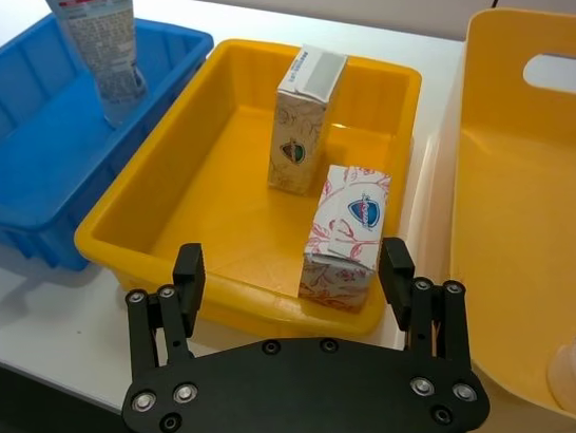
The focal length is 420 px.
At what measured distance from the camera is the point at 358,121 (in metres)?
0.378

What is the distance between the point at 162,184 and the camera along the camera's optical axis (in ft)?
0.980

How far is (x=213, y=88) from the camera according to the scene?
342 mm

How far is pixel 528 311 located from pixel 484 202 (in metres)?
0.093

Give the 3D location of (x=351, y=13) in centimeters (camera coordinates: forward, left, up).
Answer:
(50.1, -7.8, 24.9)

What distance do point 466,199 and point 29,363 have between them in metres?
0.338

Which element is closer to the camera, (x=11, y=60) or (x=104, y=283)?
(x=104, y=283)

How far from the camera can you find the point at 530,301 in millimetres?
286

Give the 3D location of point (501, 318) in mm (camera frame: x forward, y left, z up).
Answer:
(279, -142, -67)

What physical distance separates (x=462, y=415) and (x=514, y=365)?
0.190 meters

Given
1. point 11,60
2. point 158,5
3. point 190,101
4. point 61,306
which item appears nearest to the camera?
point 61,306

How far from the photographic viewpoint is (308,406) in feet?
0.346

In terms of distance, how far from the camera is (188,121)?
314 mm

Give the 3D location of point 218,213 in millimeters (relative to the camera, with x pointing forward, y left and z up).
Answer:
(323, 54, 2)

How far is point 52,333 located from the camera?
0.887 ft

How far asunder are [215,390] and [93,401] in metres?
0.185

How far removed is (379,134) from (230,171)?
0.140m

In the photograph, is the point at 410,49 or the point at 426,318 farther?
the point at 410,49

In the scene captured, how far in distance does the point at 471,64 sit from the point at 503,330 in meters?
0.205

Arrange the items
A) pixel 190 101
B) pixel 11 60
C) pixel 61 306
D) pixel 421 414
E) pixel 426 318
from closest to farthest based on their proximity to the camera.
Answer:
pixel 421 414 < pixel 426 318 < pixel 61 306 < pixel 190 101 < pixel 11 60

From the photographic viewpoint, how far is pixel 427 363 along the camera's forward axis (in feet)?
0.381

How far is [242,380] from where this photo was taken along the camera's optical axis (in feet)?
0.367
